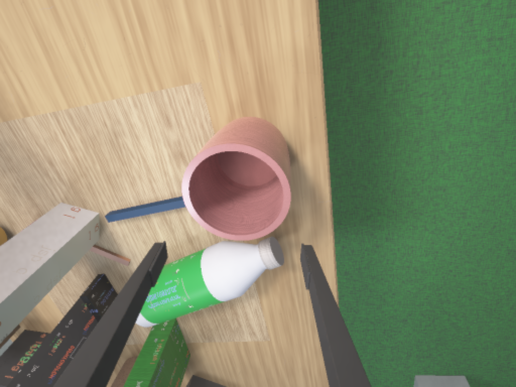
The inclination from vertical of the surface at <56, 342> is 0 deg.
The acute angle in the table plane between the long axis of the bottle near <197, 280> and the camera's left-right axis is 30 deg.
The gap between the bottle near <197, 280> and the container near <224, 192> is 43 millimeters.
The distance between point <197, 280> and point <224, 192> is 96 millimeters.
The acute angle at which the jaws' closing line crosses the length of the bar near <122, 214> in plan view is 17 deg.
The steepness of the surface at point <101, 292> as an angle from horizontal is 90 deg.
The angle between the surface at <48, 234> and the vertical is 0 deg.
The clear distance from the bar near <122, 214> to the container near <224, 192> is 28 millimeters.
